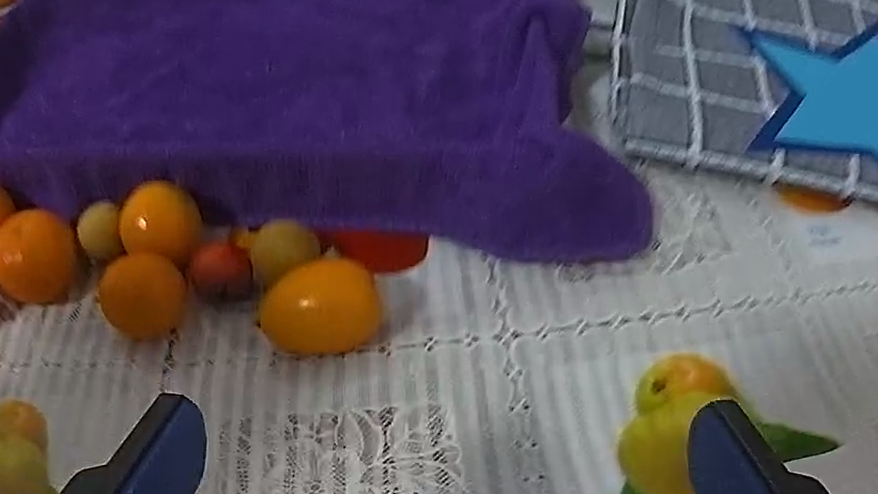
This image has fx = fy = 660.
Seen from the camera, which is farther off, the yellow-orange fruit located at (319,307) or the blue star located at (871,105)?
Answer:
blue star
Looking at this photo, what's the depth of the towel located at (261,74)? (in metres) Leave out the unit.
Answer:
0.335
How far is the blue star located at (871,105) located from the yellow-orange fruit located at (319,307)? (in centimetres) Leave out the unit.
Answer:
29.4
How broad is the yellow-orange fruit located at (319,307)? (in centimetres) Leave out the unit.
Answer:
4.2
